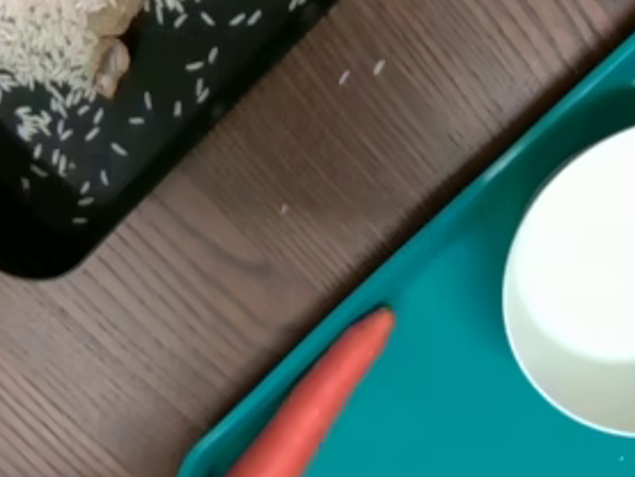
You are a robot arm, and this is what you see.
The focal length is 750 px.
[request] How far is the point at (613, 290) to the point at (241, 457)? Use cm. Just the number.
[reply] 17.1
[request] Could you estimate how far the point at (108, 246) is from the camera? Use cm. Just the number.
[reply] 31.4
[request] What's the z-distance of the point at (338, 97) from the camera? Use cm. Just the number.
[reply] 29.3
